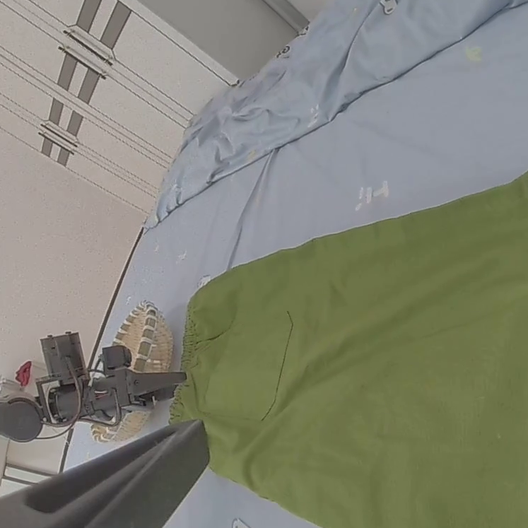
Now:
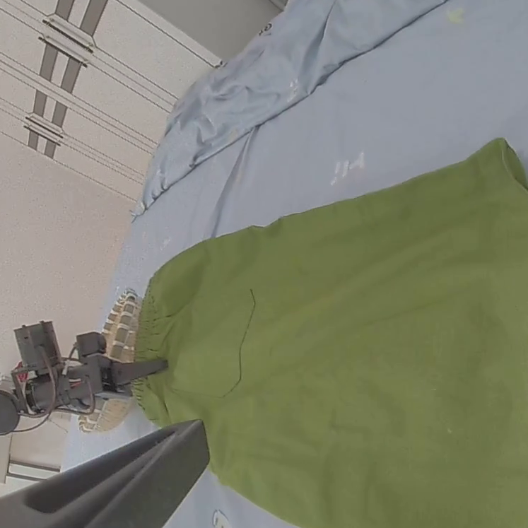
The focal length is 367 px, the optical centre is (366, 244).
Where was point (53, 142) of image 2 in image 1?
[67, 150]
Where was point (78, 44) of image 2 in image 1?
[97, 56]
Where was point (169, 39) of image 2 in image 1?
[188, 57]
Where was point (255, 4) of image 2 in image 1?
[272, 25]
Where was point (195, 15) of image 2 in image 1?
[214, 33]
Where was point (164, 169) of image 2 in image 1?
[180, 184]
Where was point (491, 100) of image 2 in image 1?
[510, 139]
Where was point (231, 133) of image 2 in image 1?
[250, 154]
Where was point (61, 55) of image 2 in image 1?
[80, 65]
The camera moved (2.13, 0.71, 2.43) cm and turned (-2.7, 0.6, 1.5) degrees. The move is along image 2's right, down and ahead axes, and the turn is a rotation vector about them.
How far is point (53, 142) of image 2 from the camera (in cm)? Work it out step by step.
In image 1: (67, 150)
Lens distortion: too large to triangulate
Estimated depth ≈ 170.6 cm
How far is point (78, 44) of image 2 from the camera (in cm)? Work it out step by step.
In image 1: (97, 56)
Lens distortion: too large to triangulate
Estimated depth ≈ 110.3 cm
